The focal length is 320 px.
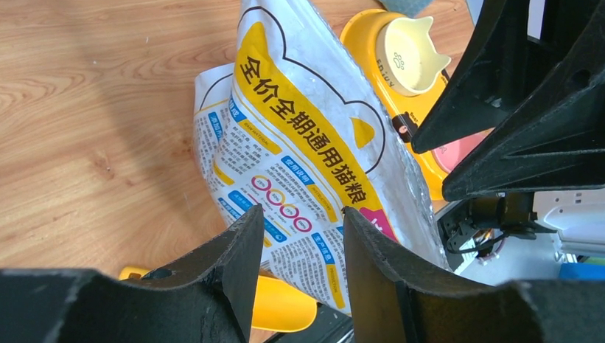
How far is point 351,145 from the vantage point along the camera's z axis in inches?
9.05

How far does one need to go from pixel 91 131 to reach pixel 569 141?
1.352 ft

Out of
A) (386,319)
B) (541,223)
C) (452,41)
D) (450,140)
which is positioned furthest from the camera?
(452,41)

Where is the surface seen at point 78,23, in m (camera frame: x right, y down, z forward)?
(-0.247, -0.163, 0.352)

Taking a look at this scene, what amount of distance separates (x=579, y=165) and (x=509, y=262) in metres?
0.646

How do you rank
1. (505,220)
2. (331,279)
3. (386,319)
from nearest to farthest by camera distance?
(386,319) → (331,279) → (505,220)

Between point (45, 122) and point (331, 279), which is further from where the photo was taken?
point (45, 122)

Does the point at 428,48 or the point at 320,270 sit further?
the point at 428,48

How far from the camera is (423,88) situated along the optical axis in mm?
532

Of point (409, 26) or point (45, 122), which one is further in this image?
point (409, 26)

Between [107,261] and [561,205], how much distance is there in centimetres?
61.3

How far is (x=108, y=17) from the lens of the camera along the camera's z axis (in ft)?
1.202

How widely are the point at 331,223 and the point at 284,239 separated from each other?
0.060 m

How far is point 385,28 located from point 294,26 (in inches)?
14.68

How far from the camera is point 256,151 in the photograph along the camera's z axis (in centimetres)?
25.2

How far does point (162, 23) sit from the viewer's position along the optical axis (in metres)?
0.394

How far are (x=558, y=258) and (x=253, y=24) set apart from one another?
95.6cm

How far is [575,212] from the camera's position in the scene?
44.8cm

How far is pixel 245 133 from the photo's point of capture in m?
0.242

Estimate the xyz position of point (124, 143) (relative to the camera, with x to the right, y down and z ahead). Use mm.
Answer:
(-202, -32, 362)

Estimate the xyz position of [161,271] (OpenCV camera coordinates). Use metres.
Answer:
(-0.033, 0.023, 0.074)

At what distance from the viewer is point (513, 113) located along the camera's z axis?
153mm

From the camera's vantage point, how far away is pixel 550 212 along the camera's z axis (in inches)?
18.81
